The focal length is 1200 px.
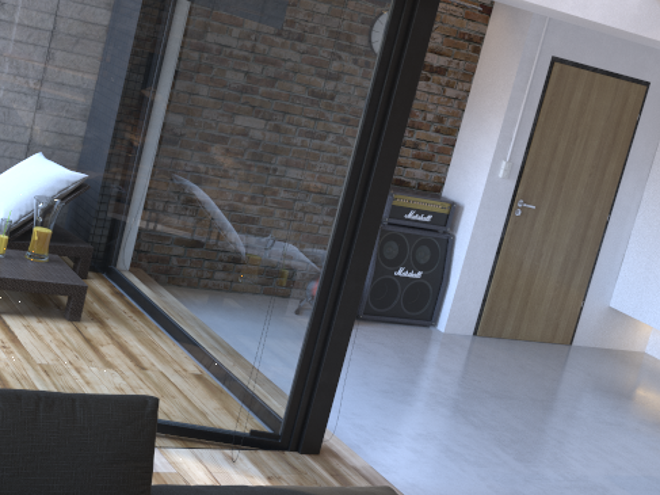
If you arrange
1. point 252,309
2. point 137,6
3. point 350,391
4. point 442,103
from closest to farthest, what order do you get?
point 137,6 → point 252,309 → point 350,391 → point 442,103

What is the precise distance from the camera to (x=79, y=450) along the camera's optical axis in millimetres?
3186

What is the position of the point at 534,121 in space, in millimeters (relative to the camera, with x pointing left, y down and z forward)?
(-1477, -910, 8632)

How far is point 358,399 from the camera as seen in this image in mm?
6750

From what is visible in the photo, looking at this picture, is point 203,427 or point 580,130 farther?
point 580,130

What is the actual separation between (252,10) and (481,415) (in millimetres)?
3250

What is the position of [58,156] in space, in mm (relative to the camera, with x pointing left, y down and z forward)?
(1050, -352, 4672)

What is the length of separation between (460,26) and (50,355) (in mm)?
4763

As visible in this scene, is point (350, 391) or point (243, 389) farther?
point (350, 391)

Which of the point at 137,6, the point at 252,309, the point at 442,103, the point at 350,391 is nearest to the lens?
the point at 137,6

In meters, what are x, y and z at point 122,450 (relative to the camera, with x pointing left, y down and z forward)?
(0.56, 0.55, 3.26)

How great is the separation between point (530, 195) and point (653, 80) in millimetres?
1359

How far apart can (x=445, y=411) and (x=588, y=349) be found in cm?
289

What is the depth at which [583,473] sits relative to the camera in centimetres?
647

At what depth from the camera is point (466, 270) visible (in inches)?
343

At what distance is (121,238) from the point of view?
4.80 m

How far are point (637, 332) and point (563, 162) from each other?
181cm

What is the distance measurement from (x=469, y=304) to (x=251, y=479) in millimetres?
4319

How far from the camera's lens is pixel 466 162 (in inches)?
346

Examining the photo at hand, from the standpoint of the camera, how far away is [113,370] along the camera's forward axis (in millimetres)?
4927

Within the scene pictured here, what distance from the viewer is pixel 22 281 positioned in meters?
4.76

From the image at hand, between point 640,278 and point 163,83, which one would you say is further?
point 640,278

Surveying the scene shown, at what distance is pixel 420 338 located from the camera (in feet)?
27.8
